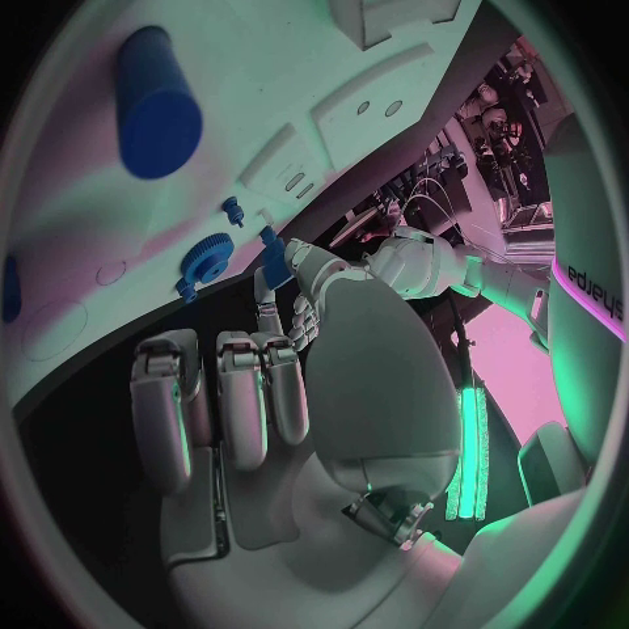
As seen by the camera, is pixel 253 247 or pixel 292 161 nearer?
pixel 292 161

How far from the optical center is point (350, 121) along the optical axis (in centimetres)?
11.3

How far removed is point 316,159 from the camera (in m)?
0.153

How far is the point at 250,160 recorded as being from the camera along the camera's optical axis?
0.347 feet

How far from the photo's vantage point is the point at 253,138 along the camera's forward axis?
0.290 ft

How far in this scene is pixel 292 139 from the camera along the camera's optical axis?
0.103 m

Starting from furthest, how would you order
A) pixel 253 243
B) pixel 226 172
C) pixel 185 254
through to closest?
pixel 253 243 > pixel 185 254 > pixel 226 172

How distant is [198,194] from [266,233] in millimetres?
143

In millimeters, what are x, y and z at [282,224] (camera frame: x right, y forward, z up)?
(-44, 271, 116)

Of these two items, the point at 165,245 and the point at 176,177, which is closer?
the point at 176,177

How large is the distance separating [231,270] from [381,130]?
0.913ft

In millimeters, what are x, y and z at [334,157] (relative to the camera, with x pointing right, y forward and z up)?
(27, 161, 135)

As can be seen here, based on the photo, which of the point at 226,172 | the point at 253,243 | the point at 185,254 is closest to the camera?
the point at 226,172

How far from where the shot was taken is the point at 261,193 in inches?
5.56

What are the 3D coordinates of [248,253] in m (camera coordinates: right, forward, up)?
(-0.101, 0.276, 0.080)

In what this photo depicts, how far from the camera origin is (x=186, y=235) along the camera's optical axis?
0.398 feet

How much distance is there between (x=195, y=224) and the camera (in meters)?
0.121

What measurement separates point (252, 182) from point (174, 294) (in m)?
0.154

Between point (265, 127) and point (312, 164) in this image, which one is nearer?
point (265, 127)

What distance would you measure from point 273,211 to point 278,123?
0.120 metres

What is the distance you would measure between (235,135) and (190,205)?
5.0cm

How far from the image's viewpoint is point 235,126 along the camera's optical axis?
0.072 metres

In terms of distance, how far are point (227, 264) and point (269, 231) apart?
7.9 centimetres
